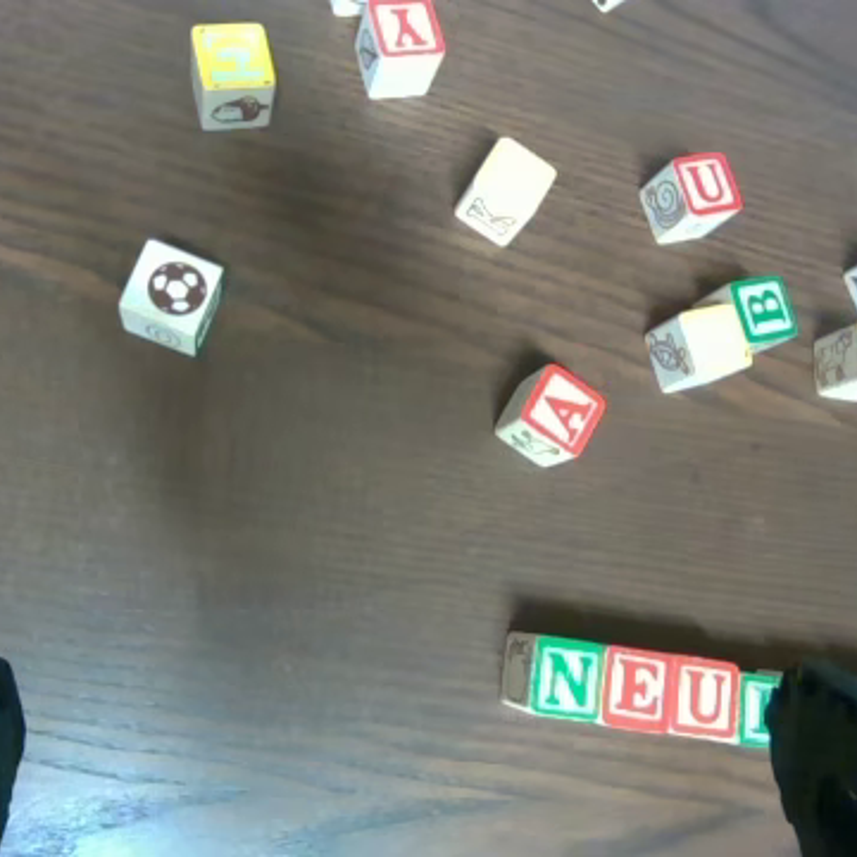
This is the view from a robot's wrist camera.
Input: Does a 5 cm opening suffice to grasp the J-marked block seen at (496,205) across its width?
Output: Yes
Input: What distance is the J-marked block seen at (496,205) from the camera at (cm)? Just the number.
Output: 33.8
